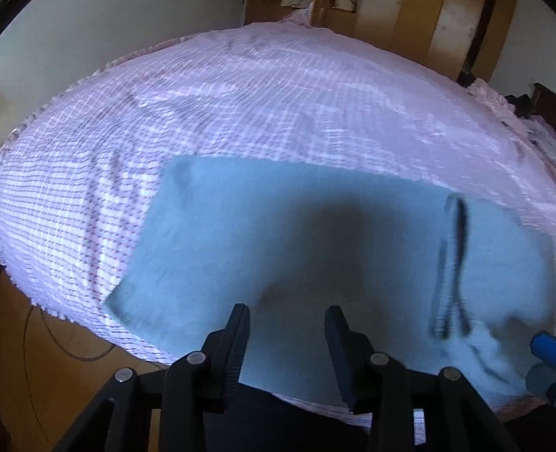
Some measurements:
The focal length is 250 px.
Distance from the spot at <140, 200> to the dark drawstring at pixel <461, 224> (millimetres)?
283 millimetres.
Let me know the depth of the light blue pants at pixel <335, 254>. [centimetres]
16.2 centimetres.
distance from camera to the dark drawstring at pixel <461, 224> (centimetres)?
17.9 centimetres.
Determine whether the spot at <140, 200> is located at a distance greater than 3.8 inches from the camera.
Yep.
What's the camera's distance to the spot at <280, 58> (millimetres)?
403 millimetres.
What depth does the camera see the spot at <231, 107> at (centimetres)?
24.8 centimetres.
